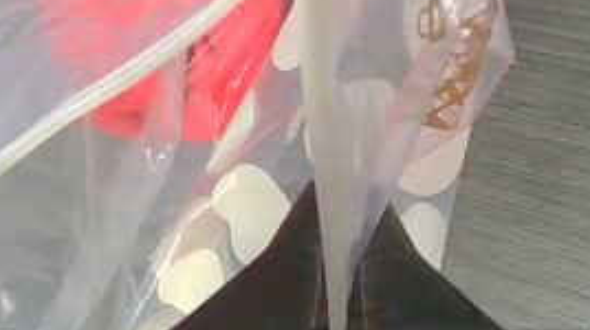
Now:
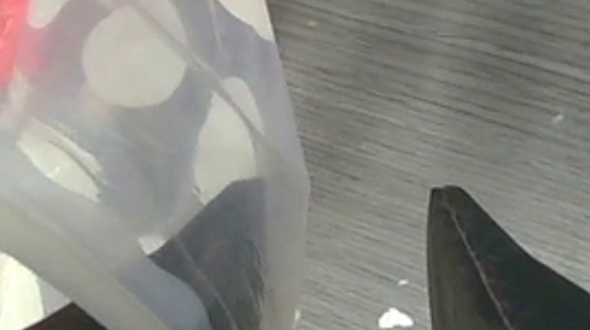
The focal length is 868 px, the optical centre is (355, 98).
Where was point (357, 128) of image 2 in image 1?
[559, 156]
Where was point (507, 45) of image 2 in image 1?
out of view
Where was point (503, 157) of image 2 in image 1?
out of view
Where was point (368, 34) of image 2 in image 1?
[567, 68]
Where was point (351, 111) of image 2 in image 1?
[552, 140]
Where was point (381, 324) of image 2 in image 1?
out of view
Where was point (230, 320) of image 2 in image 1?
on the gripper
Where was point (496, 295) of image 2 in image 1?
on the gripper
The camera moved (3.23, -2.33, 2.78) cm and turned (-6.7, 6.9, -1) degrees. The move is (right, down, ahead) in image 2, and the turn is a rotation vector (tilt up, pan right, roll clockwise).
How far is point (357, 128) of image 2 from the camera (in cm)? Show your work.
Match in image 1: (559, 156)
Lens distortion: small
With the camera's turn undone = (559, 156) rotated by (6.7, -6.9, 1) degrees = (451, 57)
Parallax in x = 451 - 357 = 94 px
Pixels from centre = 451 - 355 = 96 px
Depth = (focal length * move right - pixels from centre * move ahead) / parallax = (868 * 3.23 - 96 * 2.78) / 94 = (2803.64 - 266.88) / 94 = 2536.76 / 94 = 27.0 cm
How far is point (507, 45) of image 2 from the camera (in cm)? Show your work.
Match in image 1: out of view, so can't triangulate
Depth by eye ≈ 24.9 cm
